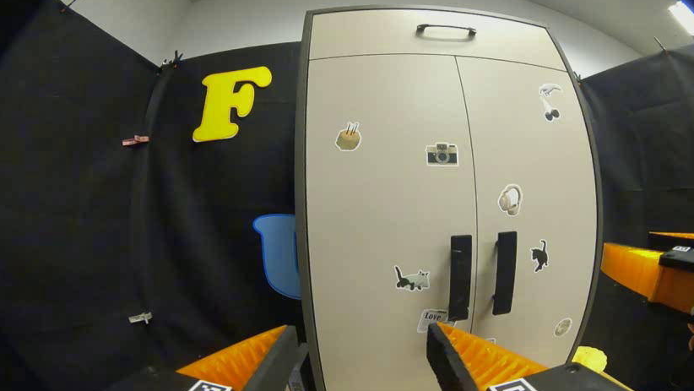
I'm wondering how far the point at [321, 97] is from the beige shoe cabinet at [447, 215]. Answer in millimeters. roughly 295 millimeters
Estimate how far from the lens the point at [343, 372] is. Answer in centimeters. roughly 38.8 centimeters
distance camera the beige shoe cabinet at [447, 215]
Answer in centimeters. roughly 38.5 centimeters
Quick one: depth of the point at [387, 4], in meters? roughly 0.436 meters
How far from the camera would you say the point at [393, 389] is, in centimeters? roughly 37.7 centimeters
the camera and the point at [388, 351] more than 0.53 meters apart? no
